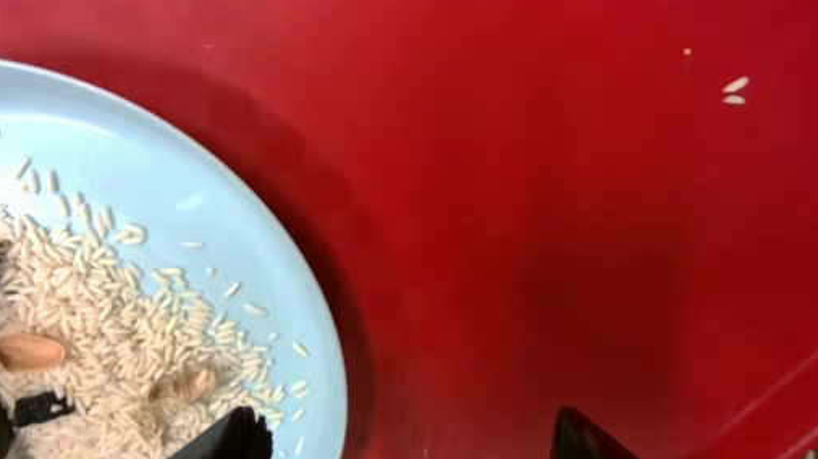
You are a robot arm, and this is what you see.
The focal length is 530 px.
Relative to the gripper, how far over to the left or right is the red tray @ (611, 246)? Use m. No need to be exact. 0.07m to the right.
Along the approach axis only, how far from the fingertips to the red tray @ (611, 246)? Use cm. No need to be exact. 8cm.
